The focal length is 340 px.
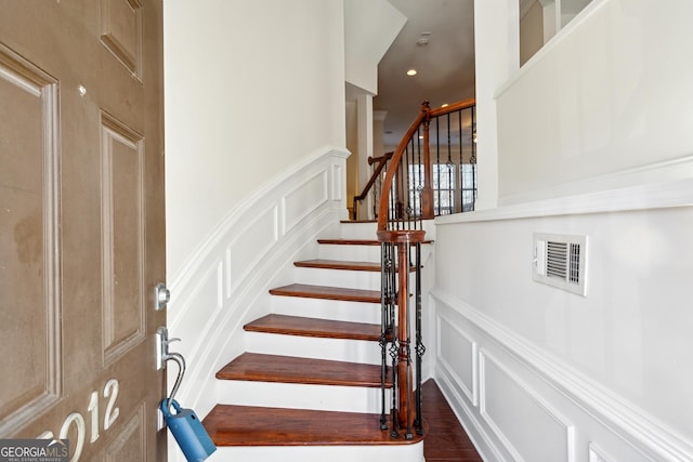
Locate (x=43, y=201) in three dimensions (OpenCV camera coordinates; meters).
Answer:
(-0.47, -0.05, 0.53)

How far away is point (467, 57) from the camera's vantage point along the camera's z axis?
18.0 ft

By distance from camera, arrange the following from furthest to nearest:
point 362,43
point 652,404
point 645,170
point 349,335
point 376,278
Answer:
point 362,43
point 376,278
point 349,335
point 645,170
point 652,404

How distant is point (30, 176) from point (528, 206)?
1458 millimetres

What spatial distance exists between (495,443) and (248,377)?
1276 mm

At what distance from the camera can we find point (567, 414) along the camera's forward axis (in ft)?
3.69

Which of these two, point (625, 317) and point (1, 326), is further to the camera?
point (625, 317)

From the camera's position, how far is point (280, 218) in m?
2.52

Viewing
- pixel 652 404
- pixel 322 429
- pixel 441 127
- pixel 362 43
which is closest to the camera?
pixel 652 404

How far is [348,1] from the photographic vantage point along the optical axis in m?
4.06

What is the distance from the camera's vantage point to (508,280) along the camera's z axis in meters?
1.53

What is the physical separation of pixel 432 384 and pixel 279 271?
1.44 meters

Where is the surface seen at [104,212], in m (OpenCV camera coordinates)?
(-0.49, -0.04, 0.69)

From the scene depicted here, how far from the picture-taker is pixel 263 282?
7.63 feet

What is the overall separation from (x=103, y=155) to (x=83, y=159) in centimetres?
7

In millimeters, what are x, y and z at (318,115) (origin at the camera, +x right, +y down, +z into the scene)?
(-251, -1054, 3088)

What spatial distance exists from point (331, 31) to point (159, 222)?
9.99 ft

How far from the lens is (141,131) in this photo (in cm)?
84

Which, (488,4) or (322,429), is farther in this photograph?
(488,4)

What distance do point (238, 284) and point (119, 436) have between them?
1334mm

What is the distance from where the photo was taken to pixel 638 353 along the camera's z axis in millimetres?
855

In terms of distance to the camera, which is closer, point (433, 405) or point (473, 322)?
point (473, 322)

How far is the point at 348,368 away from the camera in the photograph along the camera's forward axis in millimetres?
1904
